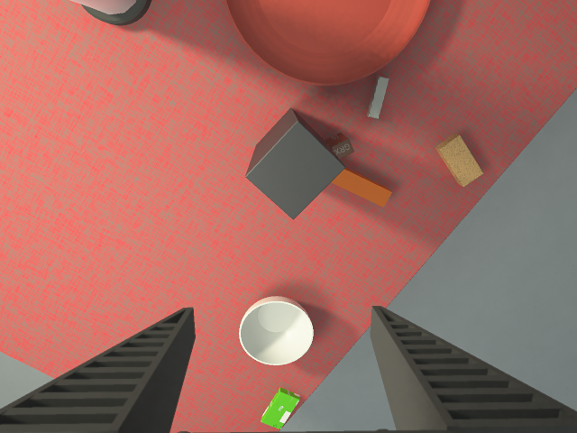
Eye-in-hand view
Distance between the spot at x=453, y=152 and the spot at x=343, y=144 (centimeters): 16.6 cm
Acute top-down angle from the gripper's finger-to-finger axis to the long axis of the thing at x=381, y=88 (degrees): 78 deg
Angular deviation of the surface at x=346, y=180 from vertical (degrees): 90 deg
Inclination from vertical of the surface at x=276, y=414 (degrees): 90 deg
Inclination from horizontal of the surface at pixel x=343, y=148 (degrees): 1 deg
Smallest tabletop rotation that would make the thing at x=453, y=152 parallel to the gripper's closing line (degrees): 53 deg
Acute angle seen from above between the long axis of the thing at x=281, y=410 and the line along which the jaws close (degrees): 62 deg
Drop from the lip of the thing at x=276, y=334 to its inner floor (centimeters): 4.8 cm
